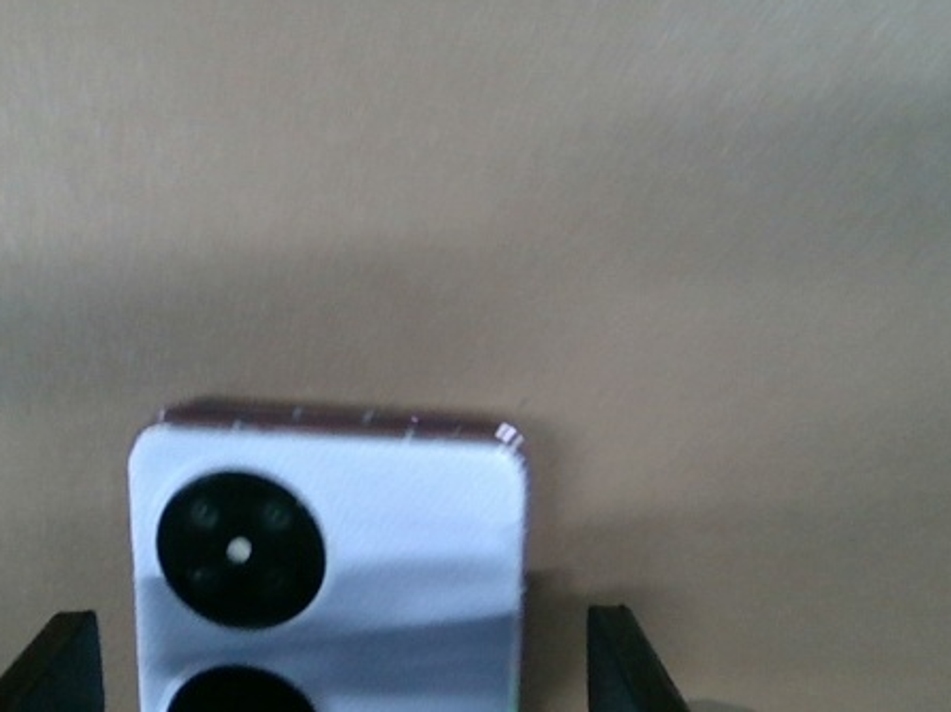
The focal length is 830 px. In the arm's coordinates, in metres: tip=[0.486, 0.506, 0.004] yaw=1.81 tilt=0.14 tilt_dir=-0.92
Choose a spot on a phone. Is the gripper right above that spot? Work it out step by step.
Phone: at (331, 553)
Going straight down, the gripper lands at: (345, 623)
Gap right in the image ≈ 0.000 m
Gap up in the image ≈ 0.020 m
Image right, in the arm's axes = (cos(yaw), sin(yaw)) = (cos(1.81), sin(1.81)) = (-0.237, 0.972)
Image up, in the arm's axes = (-sin(yaw), cos(yaw)) = (-0.972, -0.237)
Move = gap right × image right + gap up × image up = 0.000 × (-0.237, 0.972) + 0.020 × (-0.972, -0.237) = (-0.019, -0.005) m
Target = tip + move = (0.486, 0.506) + (-0.019, -0.005) = (0.467, 0.501) m
Distance to move = √((-0.019)² + (-0.005)²) = 0.01965 m
Lined up (within 0.02 m)? 0.01965 < 0.02, so yes
